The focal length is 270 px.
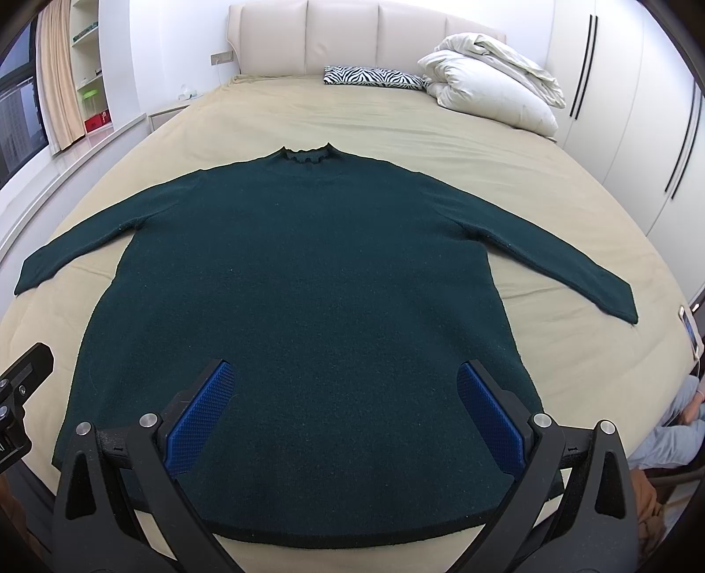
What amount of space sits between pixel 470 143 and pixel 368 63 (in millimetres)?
1253

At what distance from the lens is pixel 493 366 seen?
0.222m

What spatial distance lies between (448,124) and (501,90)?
448 millimetres

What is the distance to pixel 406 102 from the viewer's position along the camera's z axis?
90.0 cm

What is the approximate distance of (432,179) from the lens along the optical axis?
16.71 inches

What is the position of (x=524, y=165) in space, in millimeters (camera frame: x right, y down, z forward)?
(474, -314, 566)

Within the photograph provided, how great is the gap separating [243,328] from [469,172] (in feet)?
1.605

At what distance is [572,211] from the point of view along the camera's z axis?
44.1 centimetres

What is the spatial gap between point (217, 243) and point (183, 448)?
0.285m

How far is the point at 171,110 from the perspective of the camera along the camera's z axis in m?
1.269

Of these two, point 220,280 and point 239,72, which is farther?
point 239,72

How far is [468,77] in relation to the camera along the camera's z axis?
0.786 m

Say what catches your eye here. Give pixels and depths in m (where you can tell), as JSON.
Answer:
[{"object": "dark green long-sleeved sweater", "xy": [309, 282], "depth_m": 0.285}, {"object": "phone", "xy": [690, 329]}]

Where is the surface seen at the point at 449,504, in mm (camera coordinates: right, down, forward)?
(78, 172, 146)

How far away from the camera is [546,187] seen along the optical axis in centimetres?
49.9

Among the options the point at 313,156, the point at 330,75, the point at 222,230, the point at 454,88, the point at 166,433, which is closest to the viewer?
the point at 166,433

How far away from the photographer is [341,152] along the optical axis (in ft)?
1.524

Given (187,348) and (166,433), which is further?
(187,348)
